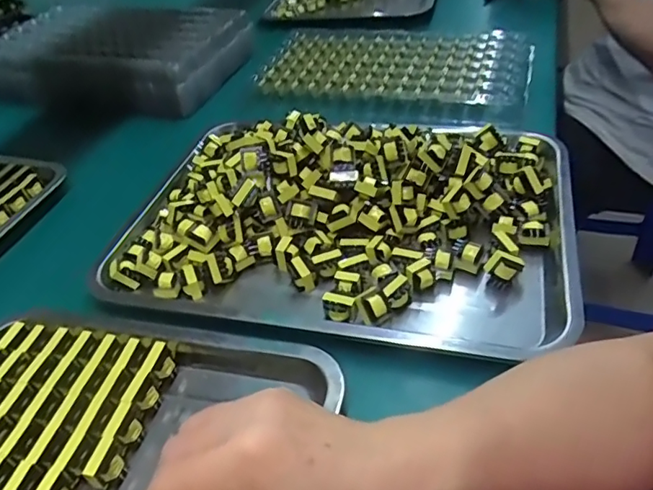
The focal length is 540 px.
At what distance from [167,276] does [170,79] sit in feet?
1.10

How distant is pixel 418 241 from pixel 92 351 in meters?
0.27

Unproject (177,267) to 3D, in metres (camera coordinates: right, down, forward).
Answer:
(-0.127, 0.019, 0.461)

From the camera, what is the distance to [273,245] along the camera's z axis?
0.48 meters

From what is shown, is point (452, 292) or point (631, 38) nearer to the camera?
point (452, 292)

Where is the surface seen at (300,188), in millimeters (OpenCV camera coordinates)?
(-23, -50, 482)

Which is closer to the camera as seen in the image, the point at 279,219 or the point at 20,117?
the point at 279,219

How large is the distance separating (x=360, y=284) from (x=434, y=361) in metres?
0.09

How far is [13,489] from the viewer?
32.1cm

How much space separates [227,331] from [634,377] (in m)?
0.26

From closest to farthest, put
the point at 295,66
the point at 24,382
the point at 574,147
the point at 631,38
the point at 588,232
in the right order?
the point at 24,382
the point at 295,66
the point at 631,38
the point at 574,147
the point at 588,232

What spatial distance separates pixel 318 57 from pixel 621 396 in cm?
62.1

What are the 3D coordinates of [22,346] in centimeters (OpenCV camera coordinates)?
(-22.6, 7.5, 40.2)

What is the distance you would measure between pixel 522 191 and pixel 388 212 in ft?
0.40

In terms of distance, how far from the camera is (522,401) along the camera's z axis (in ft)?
0.88

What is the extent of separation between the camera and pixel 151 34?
30.43 inches

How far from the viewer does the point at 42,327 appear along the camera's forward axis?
1.354ft

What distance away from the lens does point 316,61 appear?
753 millimetres

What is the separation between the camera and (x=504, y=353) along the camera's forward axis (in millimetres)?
361

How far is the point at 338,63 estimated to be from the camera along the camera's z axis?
74.2 cm

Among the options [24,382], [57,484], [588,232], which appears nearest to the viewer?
[57,484]

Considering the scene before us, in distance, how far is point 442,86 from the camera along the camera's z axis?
660 millimetres

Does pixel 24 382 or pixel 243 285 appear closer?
pixel 24 382
